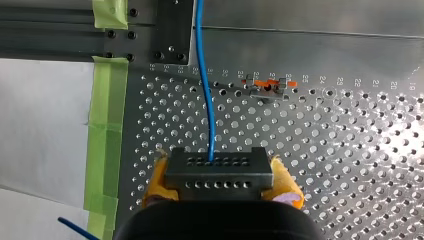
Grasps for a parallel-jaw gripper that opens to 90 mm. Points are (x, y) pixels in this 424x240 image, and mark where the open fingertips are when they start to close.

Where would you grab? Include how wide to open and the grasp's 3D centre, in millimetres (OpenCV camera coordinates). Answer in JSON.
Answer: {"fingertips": [[267, 104], [271, 69]], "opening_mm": 29, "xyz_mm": [47, -34, 250]}

